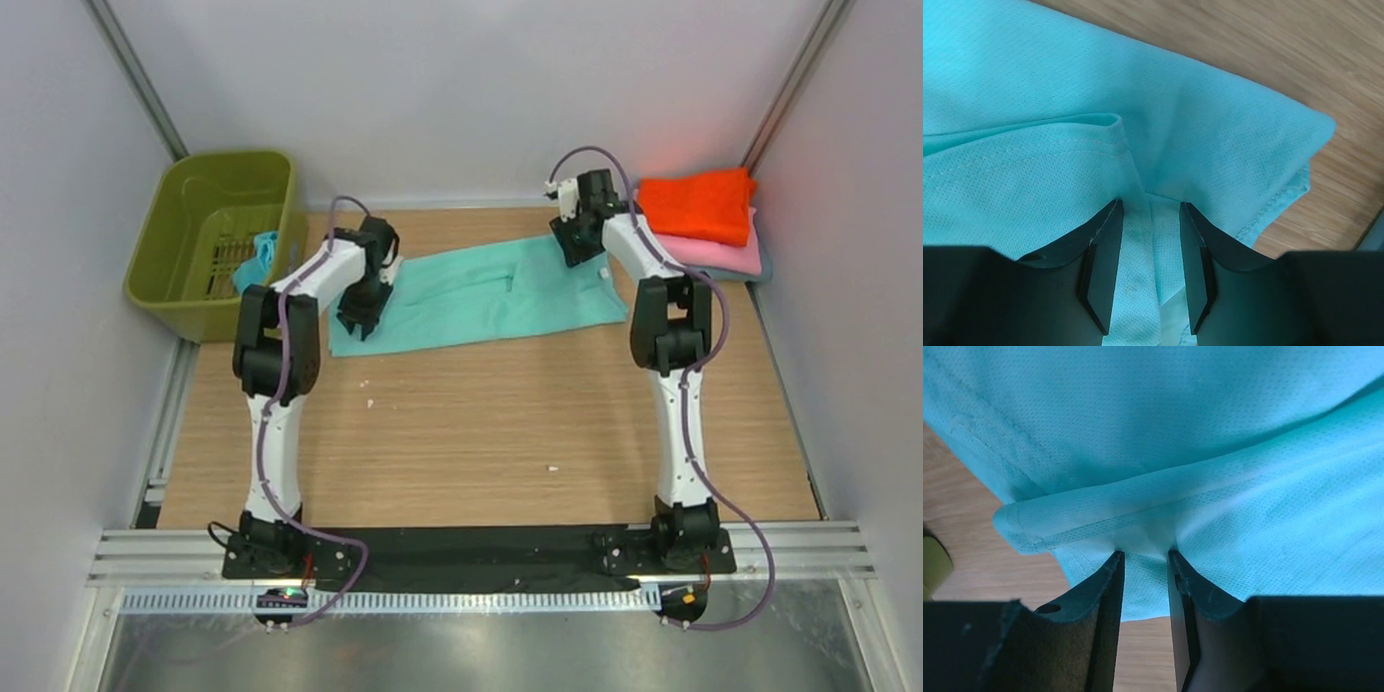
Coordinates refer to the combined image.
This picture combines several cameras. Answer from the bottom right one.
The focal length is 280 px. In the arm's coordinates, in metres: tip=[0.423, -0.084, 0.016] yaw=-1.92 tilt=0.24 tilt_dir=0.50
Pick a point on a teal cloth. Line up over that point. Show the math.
Teal cloth: pixel (1211, 454)
Spot straight below the gripper: (1148, 554)
Gap right in the image ~ 0.025 m
Gap up in the image ~ 0.060 m
Image right, in the arm's axes = (cos(yaw), sin(yaw)) = (cos(-1.92), sin(-1.92)) = (-0.342, -0.940)
Image up, in the arm's axes = (-sin(yaw), cos(yaw)) = (0.940, -0.342)
Move = gap right * image right + gap up * image up = 0.025 * (-0.342, -0.940) + 0.060 * (0.940, -0.342) = (0.048, -0.044) m
New position = tip + move = (0.423, -0.084) + (0.048, -0.044) = (0.471, -0.128) m
Distance to move = sqrt(0.048**2 + (-0.044)**2) = 0.065 m
Lined up already (within 0.02 m)? 0.065 >= 0.02, so no
